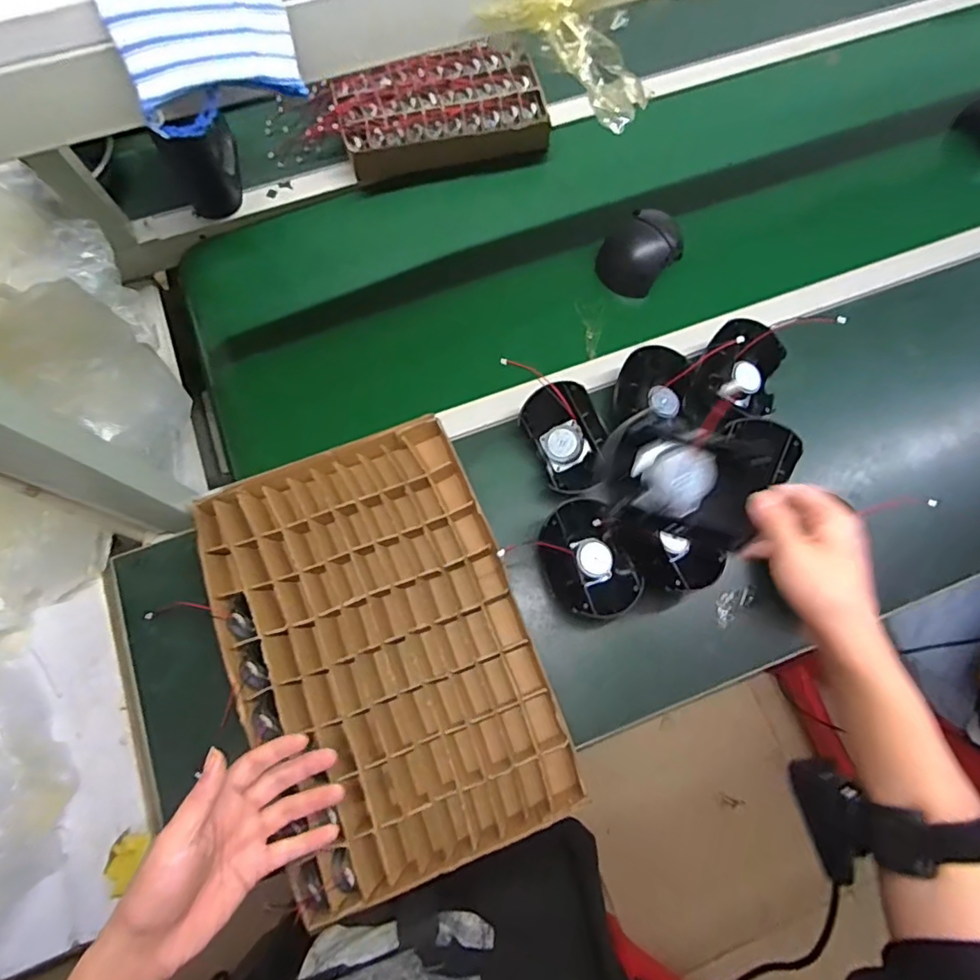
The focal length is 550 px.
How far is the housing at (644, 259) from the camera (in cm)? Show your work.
Edges: (672, 216), (607, 289)
True span ≈ 13.8 cm
Apparent span = √((672 − 607)² + (289 − 216)²) = 98 px
Depth = focal length × true span / apparent span = 550 × 13.8 / 98 = 77.4 cm
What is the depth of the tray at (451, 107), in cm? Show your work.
Edges: (339, 135), (541, 92)
True span ≈ 32.1 cm
Apparent span = √((541 − 339)² + (135 − 92)²) = 207 px
Depth = focal length × true span / apparent span = 550 × 32.1 / 207 = 85.3 cm
